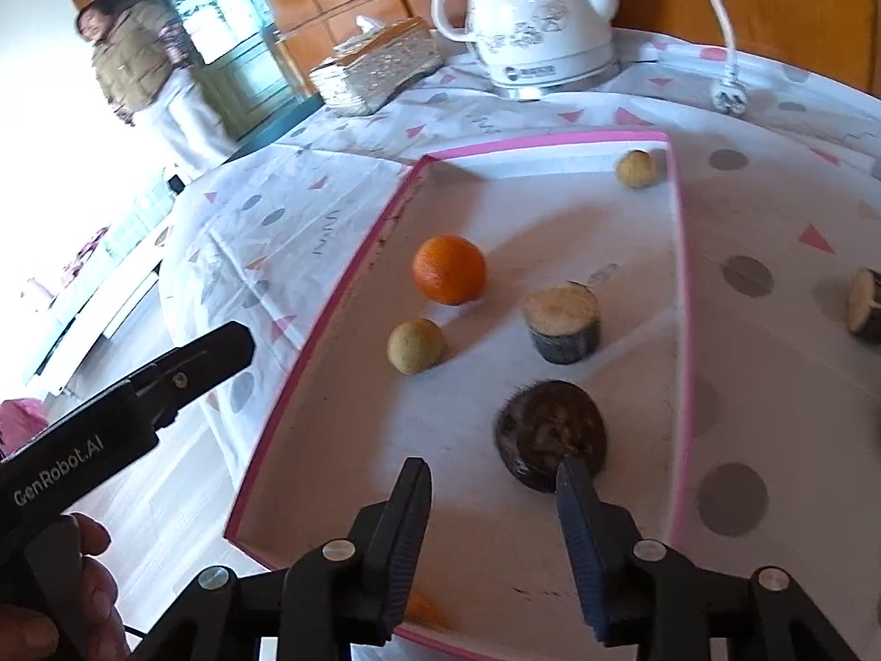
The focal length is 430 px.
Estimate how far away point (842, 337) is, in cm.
16.4
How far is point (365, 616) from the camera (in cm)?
6.2
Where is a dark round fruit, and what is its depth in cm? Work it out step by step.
Position in the image: (550, 423)
Edge pixels: (500, 455), (600, 416)
Span in pixels = √((600 − 500)² + (455 − 416)²) = 107 px
Actual span ≈ 4.1 cm
Distance = focal length × actual span / span in pixels = 430 × 4.1 / 107 = 16.5 cm
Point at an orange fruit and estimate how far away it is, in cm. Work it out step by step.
Position in the image: (450, 267)
Edge pixels: (412, 270), (486, 270)
Span in pixels = 486 − 412 = 74 px
Actual span ≈ 3.9 cm
Distance = focal length × actual span / span in pixels = 430 × 3.9 / 74 = 22.7 cm
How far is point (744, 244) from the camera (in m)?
0.210
